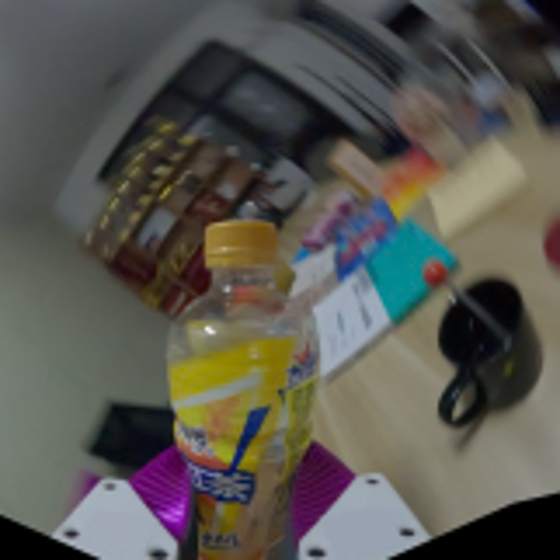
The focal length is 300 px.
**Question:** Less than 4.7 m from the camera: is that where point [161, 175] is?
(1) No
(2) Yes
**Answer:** 2

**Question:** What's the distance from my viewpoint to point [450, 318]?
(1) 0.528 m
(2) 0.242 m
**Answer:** 2

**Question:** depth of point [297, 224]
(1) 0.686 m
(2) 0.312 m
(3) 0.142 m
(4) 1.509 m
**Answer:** 4

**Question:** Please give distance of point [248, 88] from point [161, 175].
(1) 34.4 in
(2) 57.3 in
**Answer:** 2

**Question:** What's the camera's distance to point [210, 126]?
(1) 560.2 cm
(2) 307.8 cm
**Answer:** 2

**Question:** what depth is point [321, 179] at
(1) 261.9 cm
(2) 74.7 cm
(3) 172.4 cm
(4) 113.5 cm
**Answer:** 1

